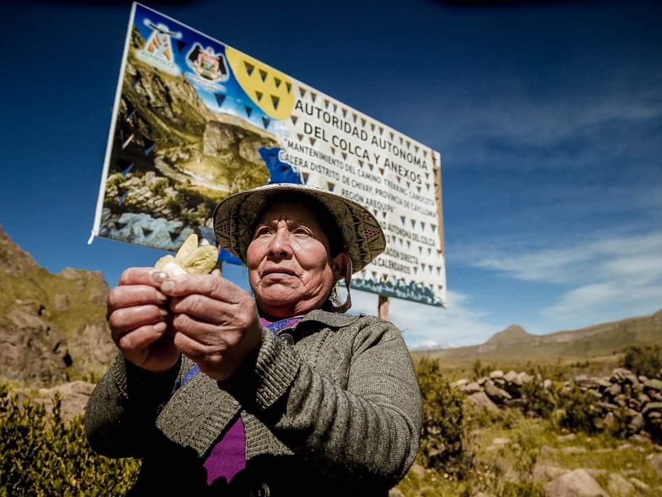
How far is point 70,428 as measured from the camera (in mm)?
2745

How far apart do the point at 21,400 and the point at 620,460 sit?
29.4 ft

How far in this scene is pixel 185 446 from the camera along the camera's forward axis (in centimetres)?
147

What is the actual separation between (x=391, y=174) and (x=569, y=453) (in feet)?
20.7

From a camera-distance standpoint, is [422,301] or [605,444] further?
[605,444]

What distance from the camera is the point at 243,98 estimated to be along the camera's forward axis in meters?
4.88

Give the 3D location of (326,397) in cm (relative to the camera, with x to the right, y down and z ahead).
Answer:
(-1, 37, 98)

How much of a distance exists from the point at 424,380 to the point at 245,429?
5809 millimetres

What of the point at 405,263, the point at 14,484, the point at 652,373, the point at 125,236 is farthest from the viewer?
the point at 652,373

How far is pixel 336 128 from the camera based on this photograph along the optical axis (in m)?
5.84

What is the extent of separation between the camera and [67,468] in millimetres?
2501

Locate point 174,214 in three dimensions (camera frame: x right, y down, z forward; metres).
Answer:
(-1.66, -0.36, 4.10)

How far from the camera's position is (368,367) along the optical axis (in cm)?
146

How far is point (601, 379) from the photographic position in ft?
37.2

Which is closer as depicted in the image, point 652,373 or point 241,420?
point 241,420

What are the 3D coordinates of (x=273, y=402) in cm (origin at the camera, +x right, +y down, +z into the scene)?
(-14, 36, 92)

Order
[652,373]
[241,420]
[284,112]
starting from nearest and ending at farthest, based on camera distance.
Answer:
[241,420], [284,112], [652,373]

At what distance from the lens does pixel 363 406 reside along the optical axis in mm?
1082

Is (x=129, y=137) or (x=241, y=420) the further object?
(x=129, y=137)

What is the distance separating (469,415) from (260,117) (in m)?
6.33

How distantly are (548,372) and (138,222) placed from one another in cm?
1951

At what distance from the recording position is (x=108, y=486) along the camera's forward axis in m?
2.56

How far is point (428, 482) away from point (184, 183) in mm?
5005
